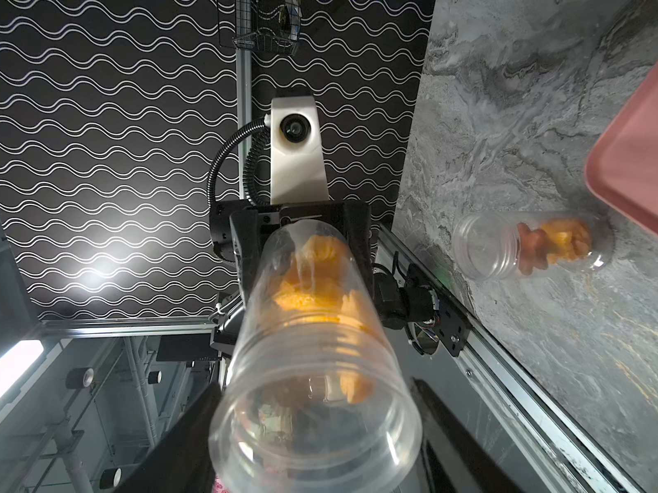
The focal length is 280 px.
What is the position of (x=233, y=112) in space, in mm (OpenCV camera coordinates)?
(-217, -282, 609)

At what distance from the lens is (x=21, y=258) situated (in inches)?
24.97

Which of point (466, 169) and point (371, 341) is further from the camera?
point (466, 169)

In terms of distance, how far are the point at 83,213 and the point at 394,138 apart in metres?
0.78

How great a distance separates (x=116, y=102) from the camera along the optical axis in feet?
1.82

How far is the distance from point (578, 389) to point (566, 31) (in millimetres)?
367

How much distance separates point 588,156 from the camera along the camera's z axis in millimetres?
283

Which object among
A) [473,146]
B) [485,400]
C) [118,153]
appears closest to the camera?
[485,400]

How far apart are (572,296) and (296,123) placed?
33.8 centimetres

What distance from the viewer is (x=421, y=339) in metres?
0.57

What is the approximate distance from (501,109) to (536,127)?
7.1 centimetres

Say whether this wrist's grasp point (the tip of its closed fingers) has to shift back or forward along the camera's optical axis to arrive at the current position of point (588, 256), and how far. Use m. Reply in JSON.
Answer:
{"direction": "forward", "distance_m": 0.202}

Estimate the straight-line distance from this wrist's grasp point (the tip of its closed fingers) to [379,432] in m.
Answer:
0.02

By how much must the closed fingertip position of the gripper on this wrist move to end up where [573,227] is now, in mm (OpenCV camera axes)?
(241, -66, 181)

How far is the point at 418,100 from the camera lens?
620 mm

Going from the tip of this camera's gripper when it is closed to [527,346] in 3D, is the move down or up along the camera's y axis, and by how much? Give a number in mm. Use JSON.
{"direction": "down", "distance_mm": 71}

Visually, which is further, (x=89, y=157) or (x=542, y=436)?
(x=89, y=157)

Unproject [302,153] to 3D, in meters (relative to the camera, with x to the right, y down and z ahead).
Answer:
(-0.020, -0.066, 0.207)

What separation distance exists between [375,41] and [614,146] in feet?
1.72

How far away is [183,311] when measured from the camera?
0.78m

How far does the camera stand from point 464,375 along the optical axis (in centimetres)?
46.6

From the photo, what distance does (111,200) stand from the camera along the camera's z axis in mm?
625

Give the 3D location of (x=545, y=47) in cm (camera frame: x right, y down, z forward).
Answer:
(26.1, -22.5, 34.0)

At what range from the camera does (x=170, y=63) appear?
1.813 feet

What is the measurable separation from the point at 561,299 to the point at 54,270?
100.7cm

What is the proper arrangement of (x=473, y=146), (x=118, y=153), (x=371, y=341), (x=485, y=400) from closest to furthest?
(x=371, y=341), (x=485, y=400), (x=473, y=146), (x=118, y=153)
